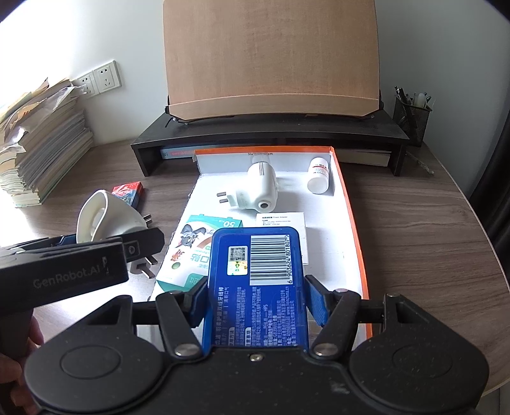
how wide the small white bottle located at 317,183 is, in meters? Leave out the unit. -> 0.032
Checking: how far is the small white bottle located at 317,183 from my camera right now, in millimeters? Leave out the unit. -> 330
